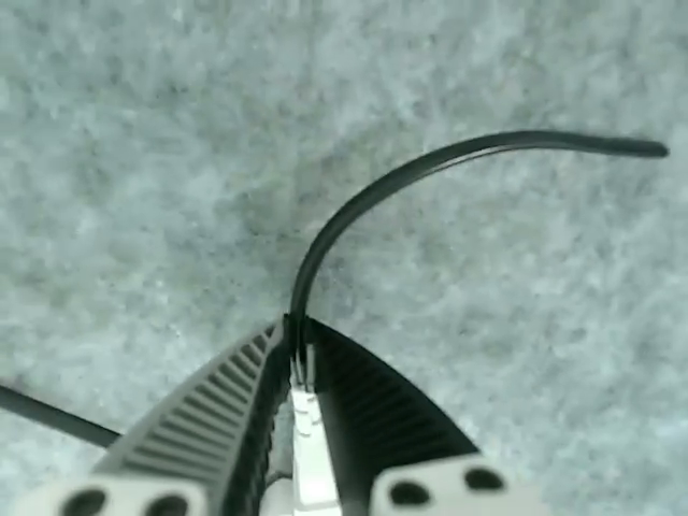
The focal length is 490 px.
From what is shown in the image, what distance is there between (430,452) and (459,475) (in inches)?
0.40

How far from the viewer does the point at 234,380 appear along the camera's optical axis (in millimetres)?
103

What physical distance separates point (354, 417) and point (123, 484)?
0.04 meters

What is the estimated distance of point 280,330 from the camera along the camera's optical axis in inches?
4.89

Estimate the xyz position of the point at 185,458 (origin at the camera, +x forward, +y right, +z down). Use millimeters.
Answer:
(82, -25, 34)

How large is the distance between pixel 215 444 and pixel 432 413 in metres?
0.04

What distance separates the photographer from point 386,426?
0.300 ft

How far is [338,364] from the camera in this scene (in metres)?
0.11

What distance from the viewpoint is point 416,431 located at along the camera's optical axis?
9.0cm

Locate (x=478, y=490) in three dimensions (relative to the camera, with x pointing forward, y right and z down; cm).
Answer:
(7.4, 2.2, 3.6)

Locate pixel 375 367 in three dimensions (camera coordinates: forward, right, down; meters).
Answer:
(0.111, 0.010, 0.026)

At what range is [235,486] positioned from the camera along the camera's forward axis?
0.08 m

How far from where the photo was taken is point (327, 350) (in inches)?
4.66

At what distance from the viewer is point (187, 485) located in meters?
0.07

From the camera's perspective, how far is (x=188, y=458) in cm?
8.2
